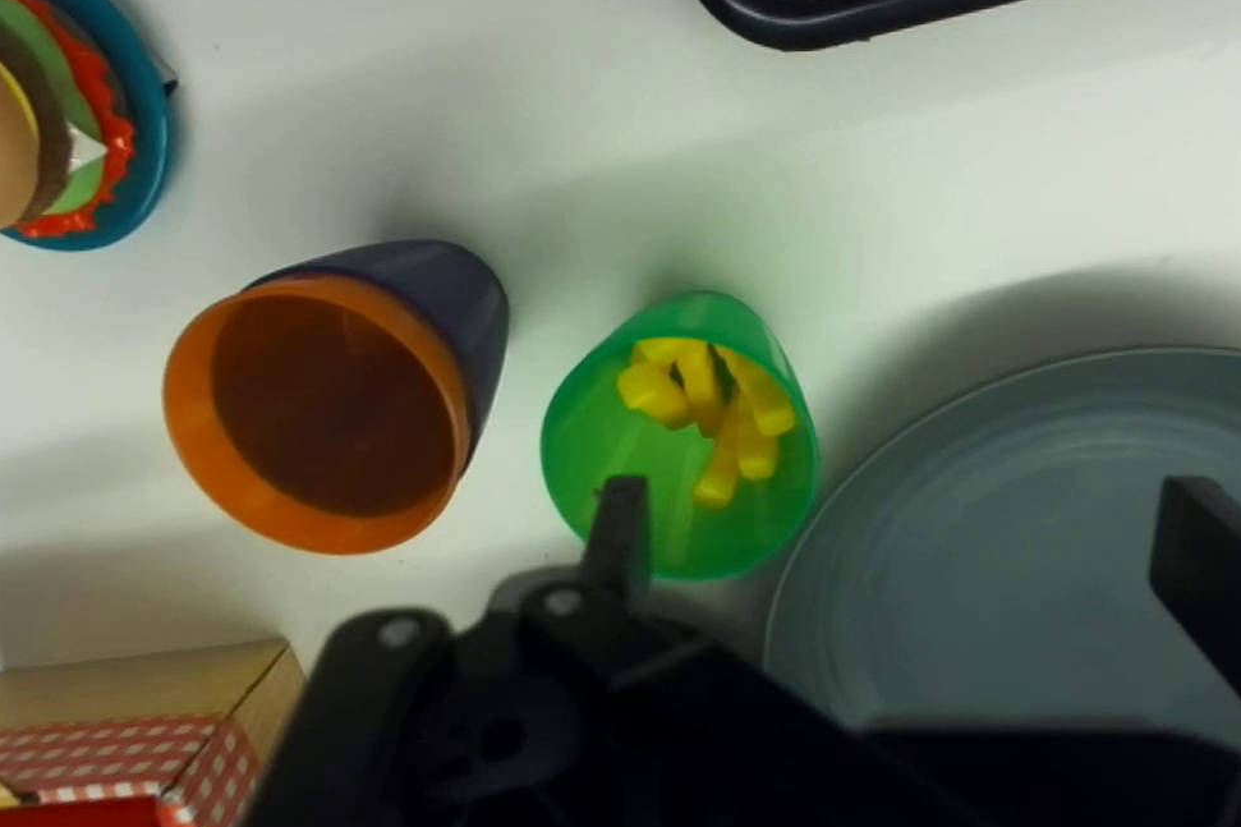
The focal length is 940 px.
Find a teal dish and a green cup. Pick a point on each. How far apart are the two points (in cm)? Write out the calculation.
Teal dish: at (152, 156), depth ~ 30.5 cm
Green cup: at (585, 442), depth ~ 28.0 cm
Gap in the image plane ~ 17.1 cm
Depth gap = 30.5 - 28.0 = 2.5 cm
Straight-line distance = sqrt(gap in the image plane**2 + depth gap**2) = sqrt(17.1**2 + 2.5**2) = 17.3 cm
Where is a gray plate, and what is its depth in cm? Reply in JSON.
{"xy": [1033, 501], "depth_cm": 33.8}
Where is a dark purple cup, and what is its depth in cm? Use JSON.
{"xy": [455, 289], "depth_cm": 27.6}
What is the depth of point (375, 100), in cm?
30.3
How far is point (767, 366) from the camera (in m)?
0.247
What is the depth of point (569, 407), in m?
0.266
